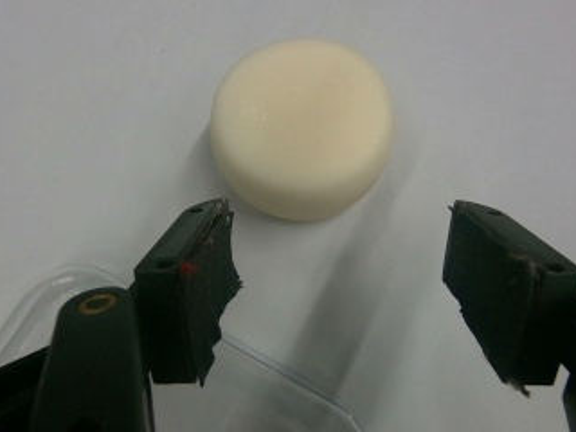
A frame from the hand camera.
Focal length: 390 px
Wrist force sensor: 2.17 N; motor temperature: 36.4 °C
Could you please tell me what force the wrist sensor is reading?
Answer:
The wrist force sensor is reading 2.17 N.
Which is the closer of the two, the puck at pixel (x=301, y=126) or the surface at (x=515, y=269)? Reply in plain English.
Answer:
When the puck at pixel (x=301, y=126) and the surface at (x=515, y=269) are compared by distance to the camera, the closer is the surface at (x=515, y=269).
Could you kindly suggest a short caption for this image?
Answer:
Gripper approaching a cream-coloured disc
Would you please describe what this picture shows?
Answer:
A smooth, cream-coloured round object rests on a pale surface in front of two dark gripper jaws, with part of a clear plastic item visible at the lower left.
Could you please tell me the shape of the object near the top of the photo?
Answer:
It is a short, round disc with smoothly rounded edges.
